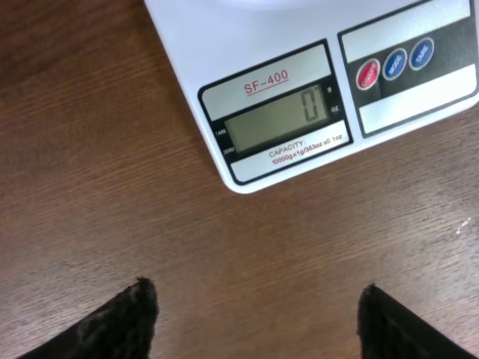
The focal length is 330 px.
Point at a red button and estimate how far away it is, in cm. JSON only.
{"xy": [368, 71], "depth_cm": 16.7}
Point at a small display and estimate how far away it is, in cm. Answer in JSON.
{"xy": [298, 111], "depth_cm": 17.0}
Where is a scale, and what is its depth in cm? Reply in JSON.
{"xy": [314, 77], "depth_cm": 16.5}
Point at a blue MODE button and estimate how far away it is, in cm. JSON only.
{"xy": [423, 49], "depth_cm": 16.5}
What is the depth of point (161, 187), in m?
0.194
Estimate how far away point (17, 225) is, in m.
0.194
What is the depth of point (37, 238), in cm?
19.7
